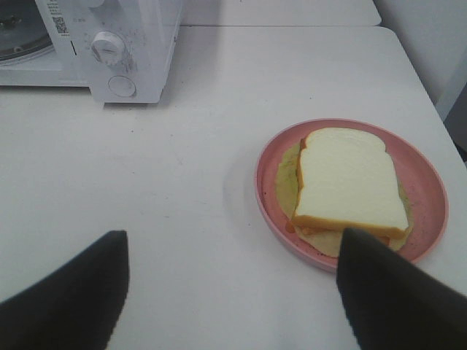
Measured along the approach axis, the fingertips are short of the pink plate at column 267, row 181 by 29 cm.
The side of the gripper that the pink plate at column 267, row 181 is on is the right.
